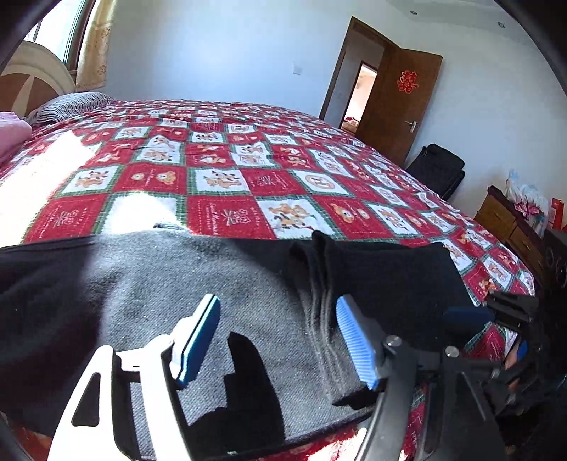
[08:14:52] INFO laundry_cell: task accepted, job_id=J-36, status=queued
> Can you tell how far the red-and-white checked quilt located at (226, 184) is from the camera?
Maybe 28.3 cm.
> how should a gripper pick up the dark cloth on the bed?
pinch a loose edge or fold of the cloth and lift slowly so it doesn't drag the bedspread along.
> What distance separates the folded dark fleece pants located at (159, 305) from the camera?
That's 11.7 cm.
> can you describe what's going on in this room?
it's a bedroom with a bed covered in a red and white patchwork-style spread, and a dark grey and black garment is laid out on it near the gripper. behind the bed there's an open brown door with a red decoration on it, plus a black bag and a wooden cabinet off to the right. sunlight is falling across the left side of the bed.
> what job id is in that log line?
J-36
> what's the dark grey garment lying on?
a patterned bedspread on the bed
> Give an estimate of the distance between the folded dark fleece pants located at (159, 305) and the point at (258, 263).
It's about 7.6 cm.
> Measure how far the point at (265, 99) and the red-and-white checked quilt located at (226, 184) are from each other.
Straight line: 221.6 cm.
